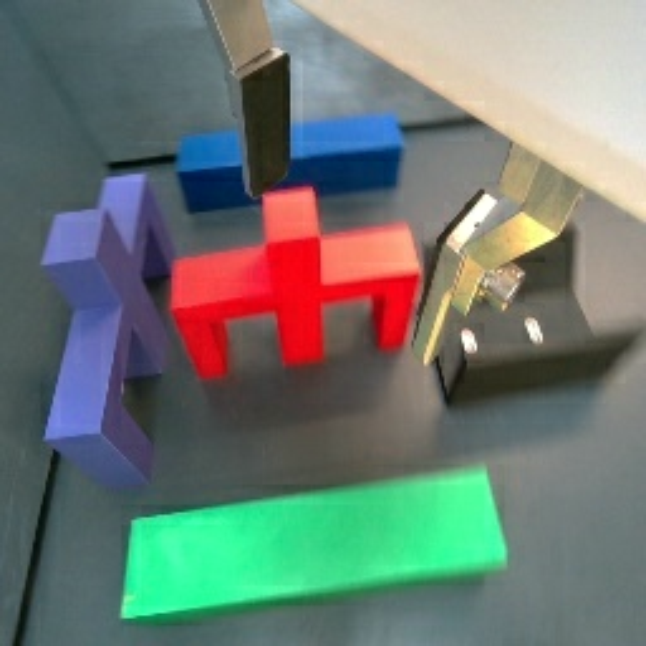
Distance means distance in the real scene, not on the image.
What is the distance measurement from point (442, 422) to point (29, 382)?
287 mm

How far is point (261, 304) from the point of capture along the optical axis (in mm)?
247

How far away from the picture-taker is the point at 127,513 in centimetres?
25.4

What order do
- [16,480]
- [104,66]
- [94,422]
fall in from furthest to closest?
[104,66] > [16,480] > [94,422]

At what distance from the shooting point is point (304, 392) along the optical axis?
0.944 ft

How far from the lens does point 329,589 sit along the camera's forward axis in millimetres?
202

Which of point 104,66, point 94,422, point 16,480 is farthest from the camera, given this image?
point 104,66

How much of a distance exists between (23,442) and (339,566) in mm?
212

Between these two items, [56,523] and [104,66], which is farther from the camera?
[104,66]

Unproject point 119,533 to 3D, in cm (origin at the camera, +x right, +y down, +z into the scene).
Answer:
(-12.4, 9.9, 24.9)

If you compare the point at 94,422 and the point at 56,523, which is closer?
the point at 94,422

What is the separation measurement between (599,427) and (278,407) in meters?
0.22

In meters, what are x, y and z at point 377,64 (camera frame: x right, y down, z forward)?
(0.061, -0.195, 0.390)

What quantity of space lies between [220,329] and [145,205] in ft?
0.29

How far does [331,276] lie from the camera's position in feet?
0.81

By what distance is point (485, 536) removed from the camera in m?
0.21

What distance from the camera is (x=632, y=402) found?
276 millimetres

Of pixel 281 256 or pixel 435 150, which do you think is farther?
pixel 435 150

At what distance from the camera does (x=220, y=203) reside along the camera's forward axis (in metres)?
0.36

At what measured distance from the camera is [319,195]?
37.1cm

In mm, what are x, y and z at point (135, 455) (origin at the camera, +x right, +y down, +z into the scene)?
(-112, 61, 244)

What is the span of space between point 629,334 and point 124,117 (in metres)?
0.44

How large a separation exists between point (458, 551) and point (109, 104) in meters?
0.41
